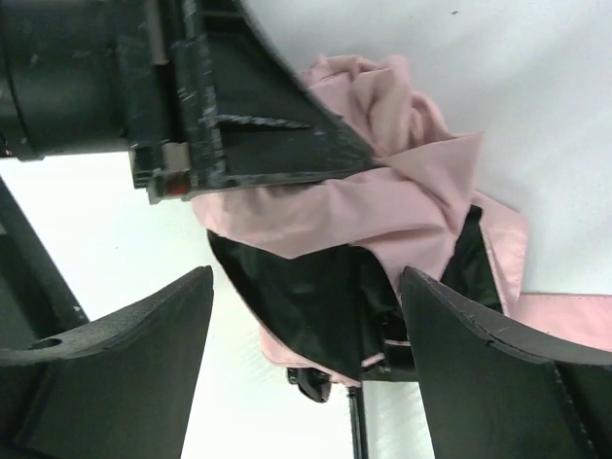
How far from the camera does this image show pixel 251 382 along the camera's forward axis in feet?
0.752

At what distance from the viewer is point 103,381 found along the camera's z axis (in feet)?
0.236

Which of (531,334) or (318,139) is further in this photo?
(318,139)

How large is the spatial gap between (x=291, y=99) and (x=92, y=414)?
0.447ft

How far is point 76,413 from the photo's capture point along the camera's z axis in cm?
6.4

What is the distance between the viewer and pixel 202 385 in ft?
0.776

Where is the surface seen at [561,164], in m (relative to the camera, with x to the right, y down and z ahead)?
(0.132, -0.034, 0.194)

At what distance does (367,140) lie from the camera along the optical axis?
206 millimetres

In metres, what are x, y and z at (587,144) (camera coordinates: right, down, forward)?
(0.144, -0.044, 0.192)

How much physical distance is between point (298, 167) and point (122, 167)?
0.146 m

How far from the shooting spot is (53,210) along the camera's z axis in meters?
0.261

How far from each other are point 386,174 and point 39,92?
13.8 cm

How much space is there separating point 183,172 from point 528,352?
4.64 inches

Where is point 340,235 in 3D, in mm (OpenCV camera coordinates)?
(15, 3, 162)

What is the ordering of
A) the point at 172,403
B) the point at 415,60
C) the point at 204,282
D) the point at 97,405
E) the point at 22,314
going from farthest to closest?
the point at 22,314 > the point at 415,60 > the point at 204,282 > the point at 172,403 > the point at 97,405

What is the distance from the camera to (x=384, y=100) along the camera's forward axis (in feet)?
0.650

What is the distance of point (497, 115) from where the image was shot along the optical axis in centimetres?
20.1

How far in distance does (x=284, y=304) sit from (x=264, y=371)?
7.8 cm

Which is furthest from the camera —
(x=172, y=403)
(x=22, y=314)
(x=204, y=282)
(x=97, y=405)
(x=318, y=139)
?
(x=22, y=314)

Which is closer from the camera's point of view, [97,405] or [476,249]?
[97,405]

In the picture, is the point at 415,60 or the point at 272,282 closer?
the point at 272,282

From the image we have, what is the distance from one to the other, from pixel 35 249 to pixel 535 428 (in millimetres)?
306

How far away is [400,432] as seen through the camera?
21.0cm
